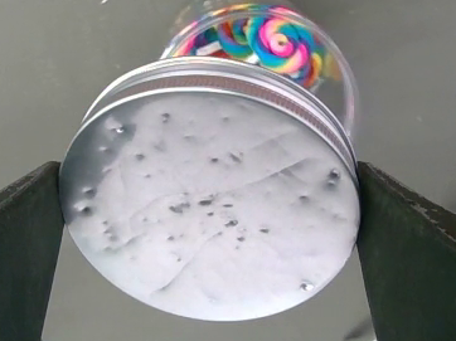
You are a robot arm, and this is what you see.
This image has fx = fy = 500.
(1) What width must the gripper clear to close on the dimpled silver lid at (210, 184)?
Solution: Just about 0.076 m.
